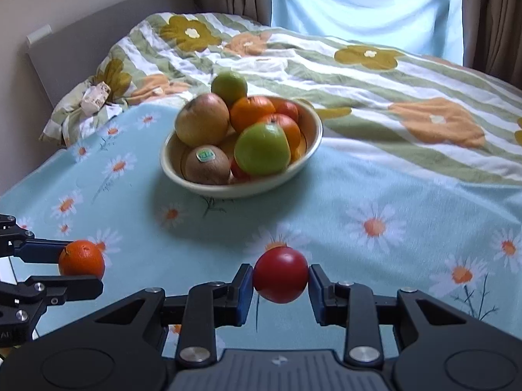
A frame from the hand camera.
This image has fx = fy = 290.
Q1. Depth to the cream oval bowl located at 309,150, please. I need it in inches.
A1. ~12.0 inches.

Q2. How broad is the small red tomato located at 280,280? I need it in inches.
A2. ~1.1 inches.

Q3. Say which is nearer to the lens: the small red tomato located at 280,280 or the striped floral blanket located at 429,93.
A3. The small red tomato.

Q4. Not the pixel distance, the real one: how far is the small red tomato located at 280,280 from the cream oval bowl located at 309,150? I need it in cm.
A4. ~19.7 centimeters.

